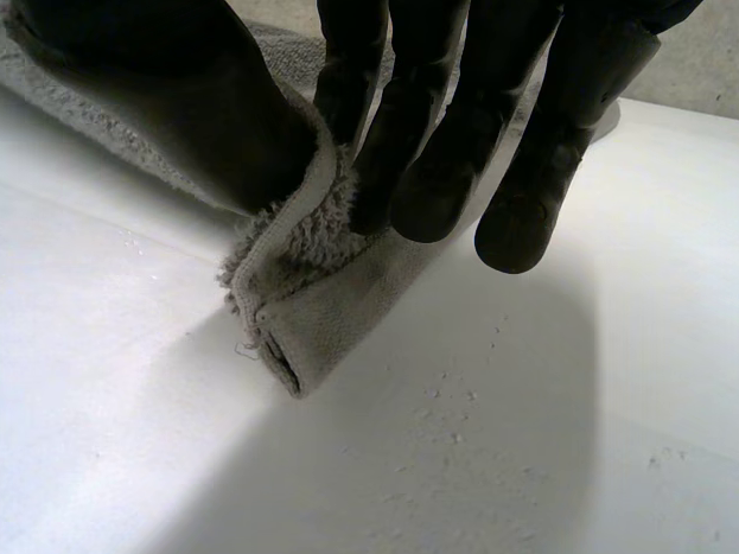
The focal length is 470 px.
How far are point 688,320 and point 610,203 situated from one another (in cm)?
12.1

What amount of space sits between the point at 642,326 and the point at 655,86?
378mm

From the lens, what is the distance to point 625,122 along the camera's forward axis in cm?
48.4

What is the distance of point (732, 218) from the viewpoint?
0.370m

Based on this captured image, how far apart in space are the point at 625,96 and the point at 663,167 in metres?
0.160

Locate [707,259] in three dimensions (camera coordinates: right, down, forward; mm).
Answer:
(240, -13, 333)

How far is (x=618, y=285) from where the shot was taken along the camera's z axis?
12.07 inches

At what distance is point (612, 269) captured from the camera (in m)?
0.318

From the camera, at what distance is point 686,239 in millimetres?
348

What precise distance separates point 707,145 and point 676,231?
0.574 feet

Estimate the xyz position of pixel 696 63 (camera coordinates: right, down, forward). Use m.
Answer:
(0.352, -0.230, 0.500)

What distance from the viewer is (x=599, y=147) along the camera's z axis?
44.0 cm

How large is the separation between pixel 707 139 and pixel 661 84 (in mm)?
94

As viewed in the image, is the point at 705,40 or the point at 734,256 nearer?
the point at 734,256

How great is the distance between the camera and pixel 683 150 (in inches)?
17.64

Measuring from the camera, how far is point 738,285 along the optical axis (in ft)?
1.033

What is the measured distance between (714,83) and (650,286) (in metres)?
0.344

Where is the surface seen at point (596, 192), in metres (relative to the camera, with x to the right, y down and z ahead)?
(0.186, -0.069, 0.384)

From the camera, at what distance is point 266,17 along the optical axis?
67.0 cm
